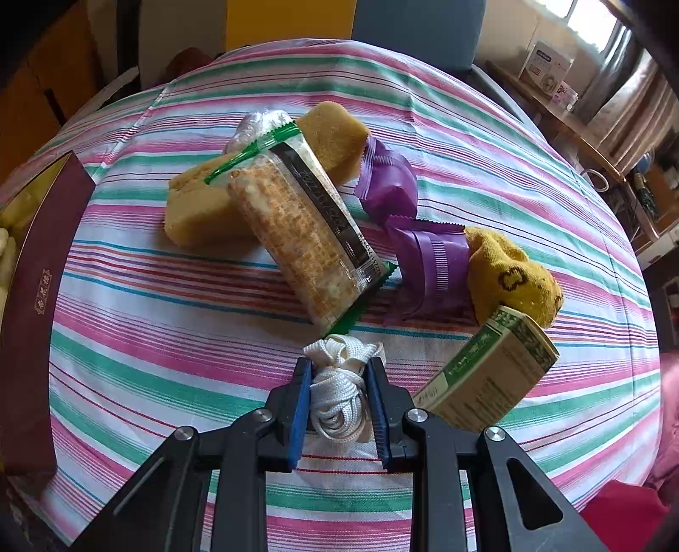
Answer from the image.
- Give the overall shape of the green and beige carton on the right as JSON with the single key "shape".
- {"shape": "rectangular box"}
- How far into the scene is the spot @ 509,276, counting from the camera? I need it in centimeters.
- Close to 10.4 cm.
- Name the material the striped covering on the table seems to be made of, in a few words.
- Fabric
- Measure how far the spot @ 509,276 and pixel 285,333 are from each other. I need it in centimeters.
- About 11.7 cm apart.
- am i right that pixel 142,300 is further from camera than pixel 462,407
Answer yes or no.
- Yes
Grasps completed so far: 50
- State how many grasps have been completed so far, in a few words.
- 50 grasps
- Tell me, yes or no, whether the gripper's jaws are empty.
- No, they aren't empty.
